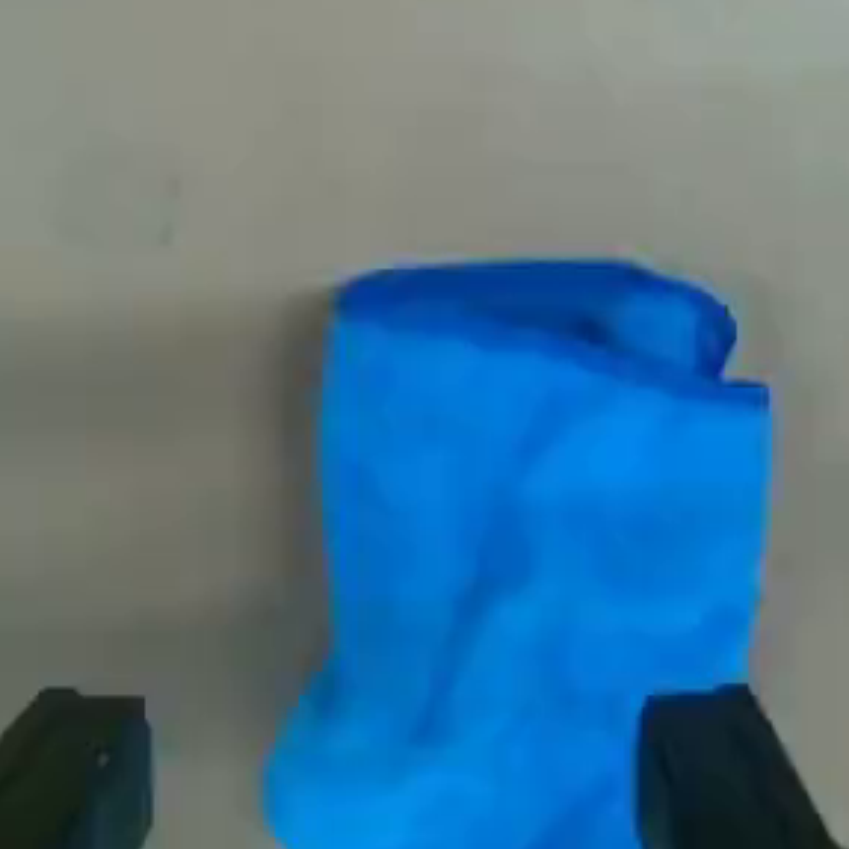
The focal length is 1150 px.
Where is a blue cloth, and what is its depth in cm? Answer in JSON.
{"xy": [539, 445], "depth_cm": 25.2}
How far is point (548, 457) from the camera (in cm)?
25.3
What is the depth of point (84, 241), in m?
0.282
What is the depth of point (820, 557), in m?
0.299
